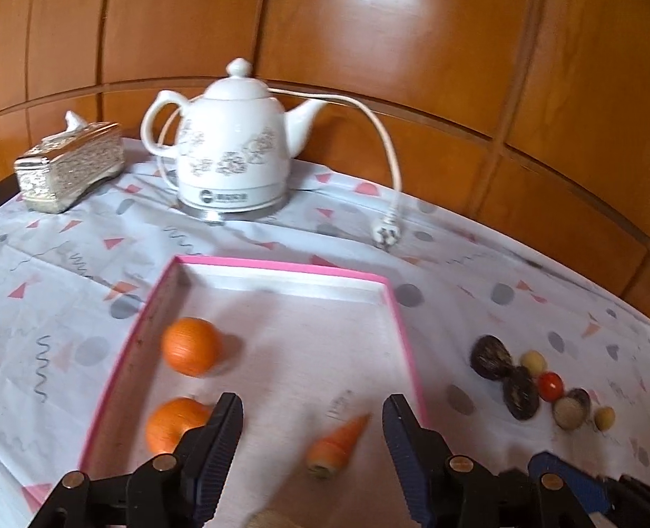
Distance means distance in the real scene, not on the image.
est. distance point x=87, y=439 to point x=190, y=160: 31 centimeters
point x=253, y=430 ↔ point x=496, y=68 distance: 52 centimeters
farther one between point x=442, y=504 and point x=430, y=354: point x=430, y=354
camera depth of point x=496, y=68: 35 centimeters
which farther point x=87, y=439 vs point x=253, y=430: point x=253, y=430
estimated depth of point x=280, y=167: 39 centimeters
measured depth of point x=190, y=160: 34 centimeters
